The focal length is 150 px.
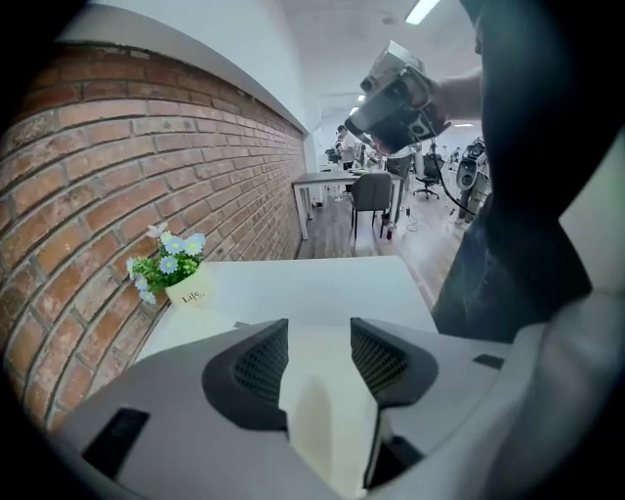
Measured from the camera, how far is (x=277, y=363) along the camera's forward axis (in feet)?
0.308

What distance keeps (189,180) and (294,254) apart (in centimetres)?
126.7

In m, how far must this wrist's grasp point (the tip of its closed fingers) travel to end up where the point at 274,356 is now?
0.048

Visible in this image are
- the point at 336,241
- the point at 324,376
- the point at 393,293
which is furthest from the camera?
the point at 336,241

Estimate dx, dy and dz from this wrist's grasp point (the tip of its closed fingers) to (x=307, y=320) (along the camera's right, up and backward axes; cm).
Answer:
(-2.3, -7.5, -13.9)

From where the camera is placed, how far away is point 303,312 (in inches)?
10.40

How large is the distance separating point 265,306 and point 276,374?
0.206m

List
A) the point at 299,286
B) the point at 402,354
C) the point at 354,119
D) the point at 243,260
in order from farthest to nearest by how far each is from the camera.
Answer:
the point at 243,260, the point at 299,286, the point at 354,119, the point at 402,354

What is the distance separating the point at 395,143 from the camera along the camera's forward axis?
0.182 metres

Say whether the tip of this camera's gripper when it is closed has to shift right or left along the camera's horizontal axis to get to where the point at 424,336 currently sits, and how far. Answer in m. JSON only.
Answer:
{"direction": "right", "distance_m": 0.055}

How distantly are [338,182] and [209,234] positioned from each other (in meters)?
1.356

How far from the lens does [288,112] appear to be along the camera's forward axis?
1.028 m

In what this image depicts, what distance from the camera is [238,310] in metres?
0.277

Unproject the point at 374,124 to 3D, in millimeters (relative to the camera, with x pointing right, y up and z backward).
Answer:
(69, 147, -136)

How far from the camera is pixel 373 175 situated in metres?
1.241

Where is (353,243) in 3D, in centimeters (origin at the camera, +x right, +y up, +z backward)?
(47.5, 7.0, -183.5)

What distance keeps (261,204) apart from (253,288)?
698mm

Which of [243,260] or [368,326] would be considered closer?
[368,326]

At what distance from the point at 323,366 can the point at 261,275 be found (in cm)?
25.4

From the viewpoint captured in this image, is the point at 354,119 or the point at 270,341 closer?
the point at 270,341

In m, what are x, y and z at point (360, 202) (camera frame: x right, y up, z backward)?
(0.459, 0.473, -1.423)

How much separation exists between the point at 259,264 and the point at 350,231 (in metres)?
1.827

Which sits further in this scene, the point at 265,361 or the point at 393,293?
the point at 393,293

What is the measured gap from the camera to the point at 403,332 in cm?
7.8

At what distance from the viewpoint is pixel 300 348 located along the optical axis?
0.684ft

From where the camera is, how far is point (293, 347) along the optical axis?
0.211 meters

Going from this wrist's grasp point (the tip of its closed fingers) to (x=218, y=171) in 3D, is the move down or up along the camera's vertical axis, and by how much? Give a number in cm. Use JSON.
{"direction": "up", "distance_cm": 37.0}
